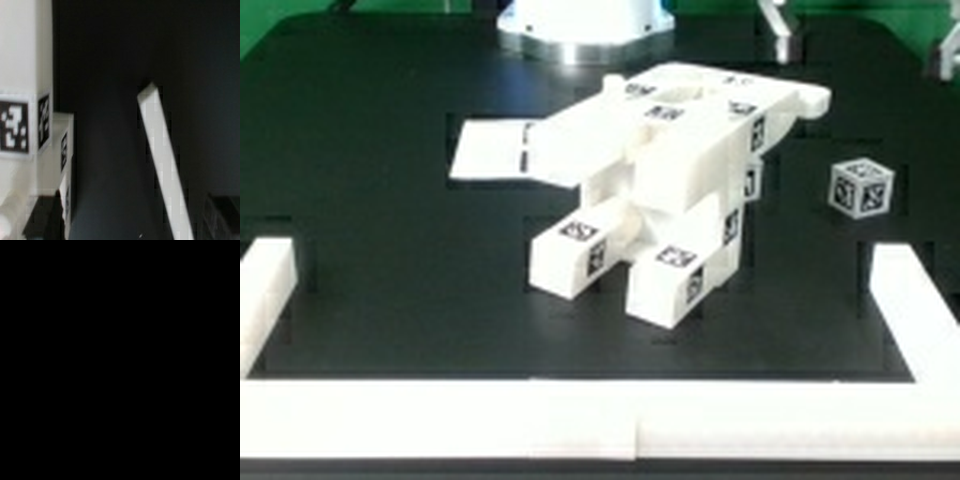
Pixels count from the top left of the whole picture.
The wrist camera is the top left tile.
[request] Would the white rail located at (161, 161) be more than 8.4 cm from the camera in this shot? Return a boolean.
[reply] true
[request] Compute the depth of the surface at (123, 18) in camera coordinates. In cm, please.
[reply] 20.0 cm
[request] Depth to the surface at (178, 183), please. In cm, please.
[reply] 20.2 cm
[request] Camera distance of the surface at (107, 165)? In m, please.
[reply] 0.224 m
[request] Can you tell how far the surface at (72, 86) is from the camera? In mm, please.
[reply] 208 mm
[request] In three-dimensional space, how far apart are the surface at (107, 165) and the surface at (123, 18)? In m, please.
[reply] 0.106 m
